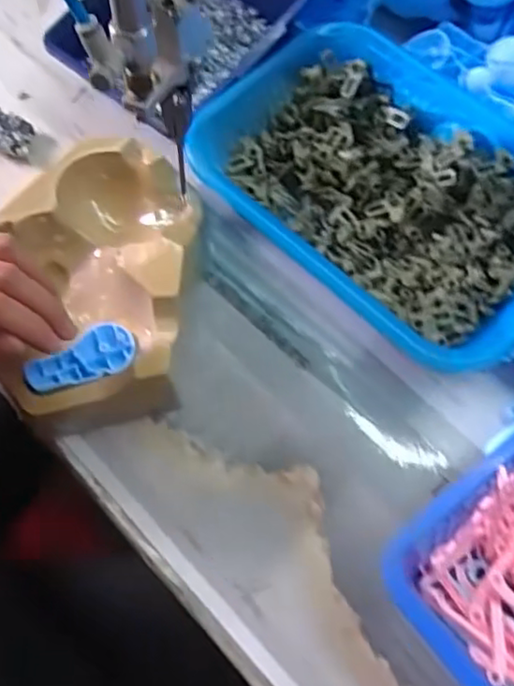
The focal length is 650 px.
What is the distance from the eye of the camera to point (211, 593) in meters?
0.385

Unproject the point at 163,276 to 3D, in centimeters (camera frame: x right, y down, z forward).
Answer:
(-6.0, -4.2, 40.7)

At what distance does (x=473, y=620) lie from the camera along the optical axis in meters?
0.370

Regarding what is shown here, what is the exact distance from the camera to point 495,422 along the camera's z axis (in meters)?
0.437

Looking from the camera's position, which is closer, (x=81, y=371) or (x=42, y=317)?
(x=42, y=317)

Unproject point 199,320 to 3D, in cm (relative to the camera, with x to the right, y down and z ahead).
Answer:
(-4.1, -1.6, 45.5)

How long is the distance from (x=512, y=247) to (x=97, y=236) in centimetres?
28.1

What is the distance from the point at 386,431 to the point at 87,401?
0.202m

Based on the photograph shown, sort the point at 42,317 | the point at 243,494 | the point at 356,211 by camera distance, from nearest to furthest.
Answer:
the point at 42,317 < the point at 243,494 < the point at 356,211

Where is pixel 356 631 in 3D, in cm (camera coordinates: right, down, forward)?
(5.8, 17.0, 38.2)

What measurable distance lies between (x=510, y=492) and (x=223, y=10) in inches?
16.51

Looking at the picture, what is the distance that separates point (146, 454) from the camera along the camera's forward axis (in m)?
0.417

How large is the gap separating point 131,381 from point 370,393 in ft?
0.553

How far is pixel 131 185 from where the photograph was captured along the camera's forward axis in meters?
0.458

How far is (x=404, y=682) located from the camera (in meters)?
0.372

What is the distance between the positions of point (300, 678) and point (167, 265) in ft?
0.851

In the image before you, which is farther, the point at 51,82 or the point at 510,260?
the point at 51,82

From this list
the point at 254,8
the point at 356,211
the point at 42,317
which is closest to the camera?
the point at 42,317

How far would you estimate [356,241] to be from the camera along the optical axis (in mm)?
456

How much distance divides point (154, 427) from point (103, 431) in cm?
3.3

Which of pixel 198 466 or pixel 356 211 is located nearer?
pixel 198 466

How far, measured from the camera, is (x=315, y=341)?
0.458 m

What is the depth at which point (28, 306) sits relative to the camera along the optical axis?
0.341 metres
